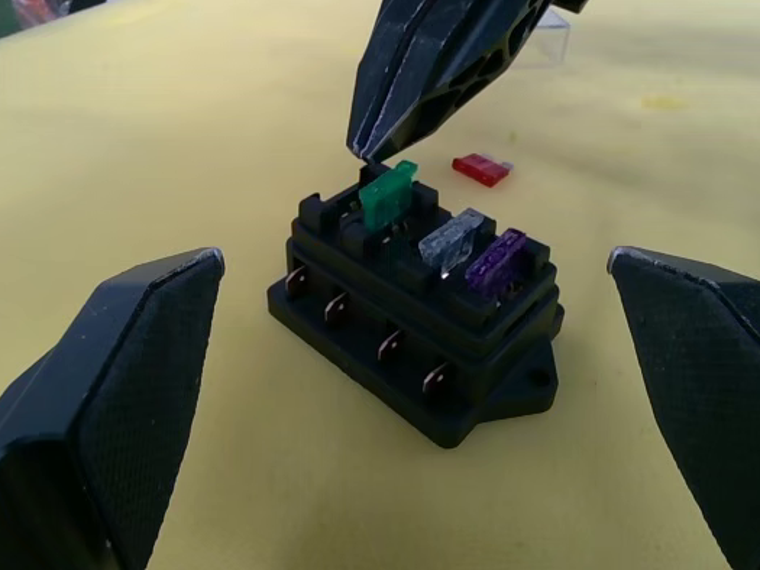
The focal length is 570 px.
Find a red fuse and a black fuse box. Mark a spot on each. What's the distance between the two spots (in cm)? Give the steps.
Red fuse: at (481, 168), depth ≈ 21.7 cm
Black fuse box: at (455, 359), depth ≈ 12.6 cm
Difference across the image ≈ 5.6 cm
Depth difference = 21.7 - 12.6 = 9.1 cm
Distance = √(difference across the image² + depth difference²) = √(5.6² + 9.1²) = 10.7 cm
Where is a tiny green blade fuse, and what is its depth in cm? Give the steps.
Location: (387, 194)
Edges: (379, 178), (403, 214)
Size in the image = √((403 - 379)² + (214 - 178)²) = 43 px
True size ≈ 1.1 cm
Distance from the camera = focal length · true size / size in the image = 570 · 1.1 / 43 = 14.6 cm
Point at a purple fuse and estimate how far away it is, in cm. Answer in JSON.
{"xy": [494, 272], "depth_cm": 12.9}
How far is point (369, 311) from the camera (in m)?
0.143
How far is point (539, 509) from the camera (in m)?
0.116
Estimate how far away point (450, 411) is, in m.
0.129
